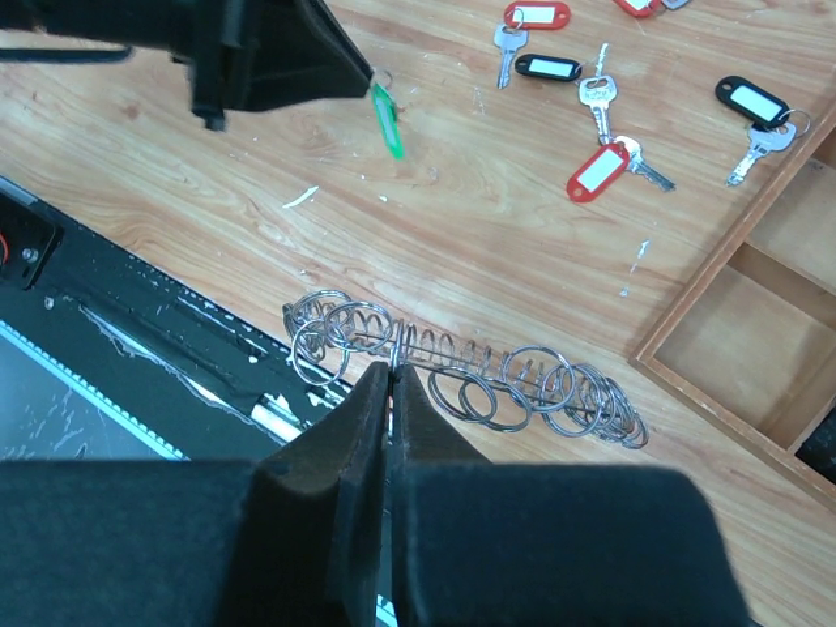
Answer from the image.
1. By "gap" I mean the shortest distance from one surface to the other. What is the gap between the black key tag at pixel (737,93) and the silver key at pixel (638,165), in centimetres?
Around 6 cm
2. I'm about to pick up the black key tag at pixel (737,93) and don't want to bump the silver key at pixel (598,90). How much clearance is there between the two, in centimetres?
Around 6 cm
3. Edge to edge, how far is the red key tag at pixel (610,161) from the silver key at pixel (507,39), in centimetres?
Around 9 cm
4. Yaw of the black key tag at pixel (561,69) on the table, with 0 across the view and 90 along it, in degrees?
Around 20 deg
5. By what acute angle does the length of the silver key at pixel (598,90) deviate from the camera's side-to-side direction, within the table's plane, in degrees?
Around 84 deg
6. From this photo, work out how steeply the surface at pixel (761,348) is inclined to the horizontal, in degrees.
Around 2 deg
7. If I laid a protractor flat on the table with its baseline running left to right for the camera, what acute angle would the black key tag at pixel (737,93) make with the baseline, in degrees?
Around 44 deg
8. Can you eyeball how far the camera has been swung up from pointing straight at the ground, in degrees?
Around 17 deg
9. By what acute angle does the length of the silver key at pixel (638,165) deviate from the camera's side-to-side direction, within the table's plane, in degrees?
Around 54 deg
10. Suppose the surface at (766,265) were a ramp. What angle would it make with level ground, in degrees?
Around 88 deg
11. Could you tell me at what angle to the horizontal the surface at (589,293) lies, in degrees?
Around 0 deg
